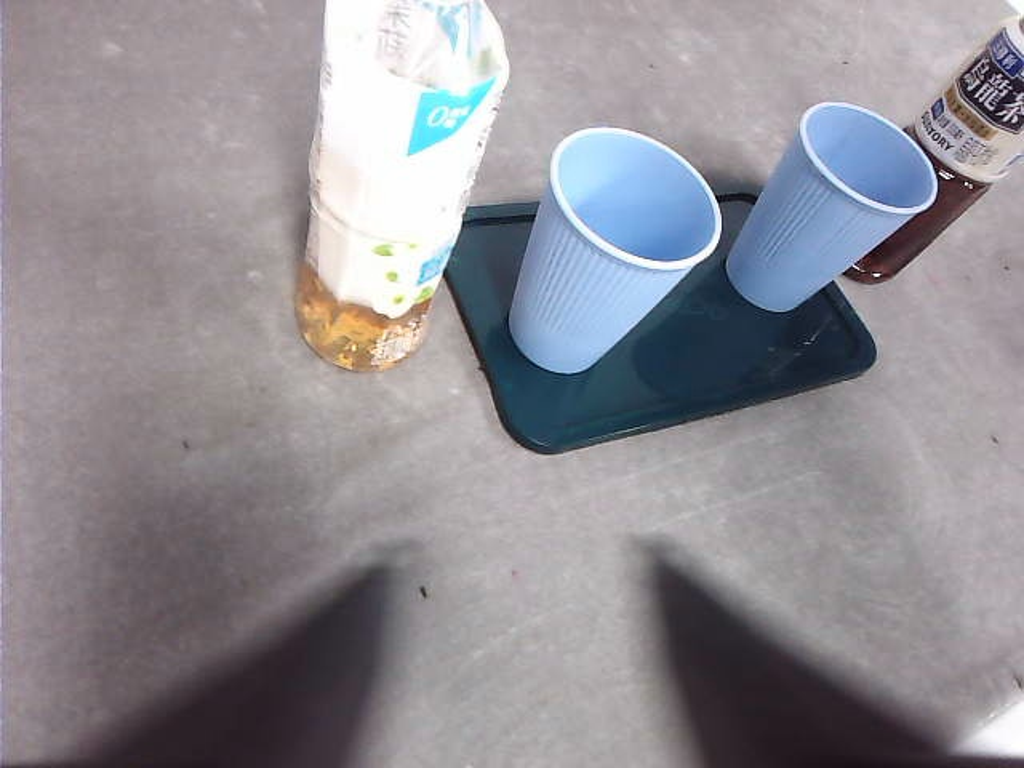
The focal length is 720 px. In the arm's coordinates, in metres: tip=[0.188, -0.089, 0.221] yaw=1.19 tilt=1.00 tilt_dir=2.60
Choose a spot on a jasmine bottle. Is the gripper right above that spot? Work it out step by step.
Jasmine bottle: at (394, 176)
Spot straight below the gripper: (396, 759)
Gap right in the image ≈ -0.032 m
Gap up in the image ≈ 0.162 m
Image right, in the arm's axes = (cos(yaw), sin(yaw)) = (cos(1.19), sin(1.19)) = (0.372, 0.928)
Image up, in the arm's axes = (-sin(yaw), cos(yaw)) = (-0.928, 0.372)
Move = gap right × image right + gap up × image up = -0.032 × (0.372, 0.928) + 0.162 × (-0.928, 0.372) = (-0.162, 0.031) m
Target = tip + move = (0.188, -0.089) + (-0.162, 0.031) = (0.026, -0.058) m
Distance to move = √((-0.162)² + 0.031²) = 0.165 m
Lined up (within 0.02 m)? 0.165 ≥ 0.02, so no
